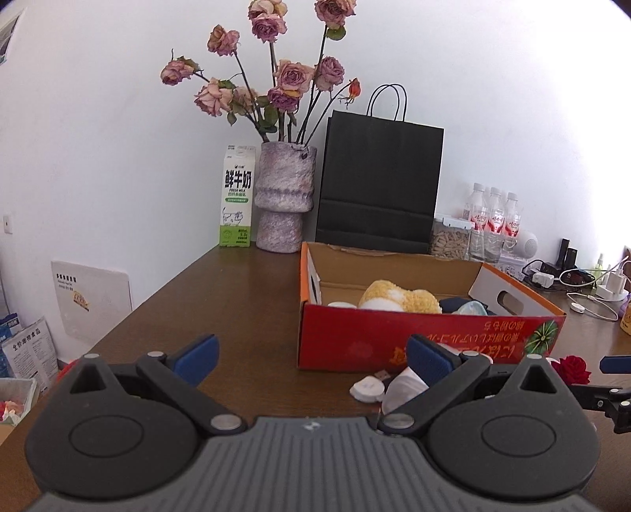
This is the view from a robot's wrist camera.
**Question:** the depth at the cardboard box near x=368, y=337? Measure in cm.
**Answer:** 25.0cm.

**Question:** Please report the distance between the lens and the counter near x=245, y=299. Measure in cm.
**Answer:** 40.2cm.

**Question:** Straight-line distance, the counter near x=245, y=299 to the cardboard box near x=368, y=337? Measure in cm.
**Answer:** 20.9cm.

